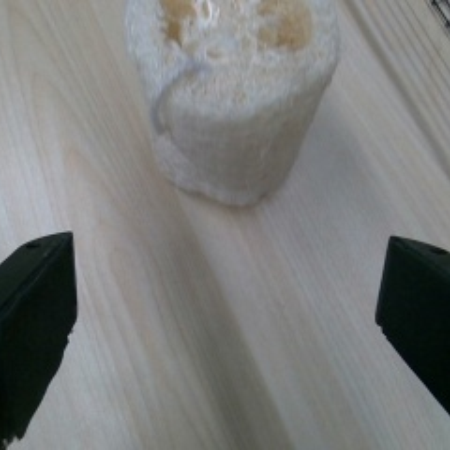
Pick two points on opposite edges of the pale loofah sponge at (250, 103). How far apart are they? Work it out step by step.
Physical size ≈ 4.7 cm
Endpoints: (149, 103), (317, 103)
Size in the image = 317 − 149 = 168 px
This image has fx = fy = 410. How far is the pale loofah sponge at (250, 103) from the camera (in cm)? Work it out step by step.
Depth = focal length × physical size ÷ size in the image = 410 × 4.7 ÷ 168 = 11.5 cm
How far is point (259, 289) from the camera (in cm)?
17.3
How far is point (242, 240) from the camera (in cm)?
17.8
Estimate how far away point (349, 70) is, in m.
0.19
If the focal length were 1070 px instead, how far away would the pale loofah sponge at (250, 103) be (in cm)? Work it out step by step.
Depth = focal length × physical size ÷ size in the image = 1070 × 4.7 ÷ 168 = 29.9 cm
